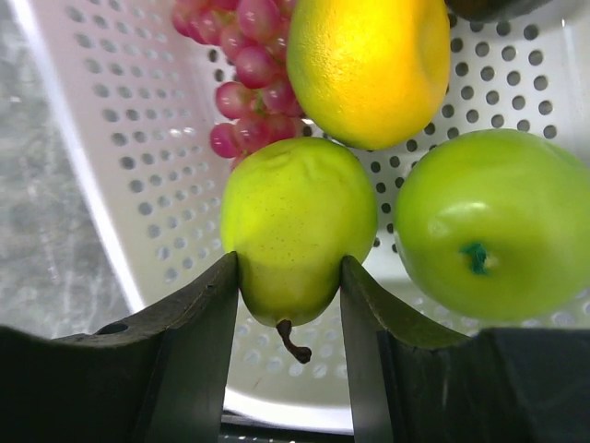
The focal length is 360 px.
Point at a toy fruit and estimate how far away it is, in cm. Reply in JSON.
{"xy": [492, 221], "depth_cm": 12.4}
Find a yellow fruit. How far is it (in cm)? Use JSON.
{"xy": [370, 60], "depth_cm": 12.5}
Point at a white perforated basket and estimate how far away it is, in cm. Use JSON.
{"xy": [132, 85], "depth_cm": 18.3}
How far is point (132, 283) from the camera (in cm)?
16.3
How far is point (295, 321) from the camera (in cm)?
13.4
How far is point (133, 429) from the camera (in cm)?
6.4
